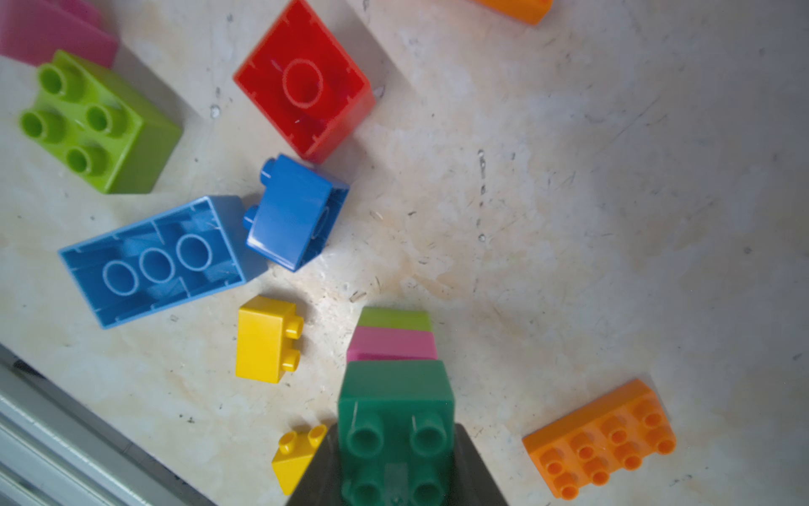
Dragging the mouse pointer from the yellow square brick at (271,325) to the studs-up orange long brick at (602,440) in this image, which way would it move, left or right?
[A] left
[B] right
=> B
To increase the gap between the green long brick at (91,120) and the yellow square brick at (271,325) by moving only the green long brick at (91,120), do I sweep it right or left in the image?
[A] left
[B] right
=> A
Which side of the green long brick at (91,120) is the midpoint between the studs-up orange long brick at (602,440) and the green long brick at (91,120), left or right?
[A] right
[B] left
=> A
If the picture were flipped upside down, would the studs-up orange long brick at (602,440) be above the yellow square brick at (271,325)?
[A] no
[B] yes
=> B
